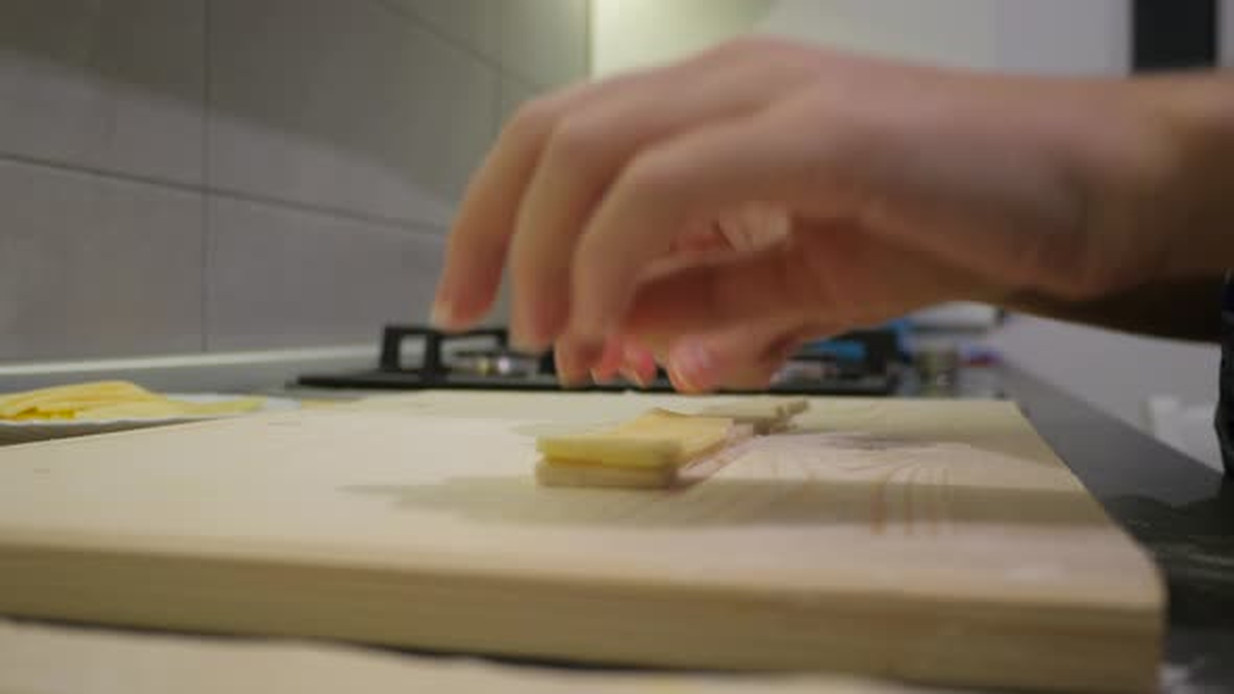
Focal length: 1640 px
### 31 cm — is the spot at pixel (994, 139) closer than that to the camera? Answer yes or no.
No

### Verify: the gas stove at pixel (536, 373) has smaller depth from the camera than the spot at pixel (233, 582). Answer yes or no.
No

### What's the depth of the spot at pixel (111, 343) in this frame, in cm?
117.6

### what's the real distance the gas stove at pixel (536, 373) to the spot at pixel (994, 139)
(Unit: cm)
84.0

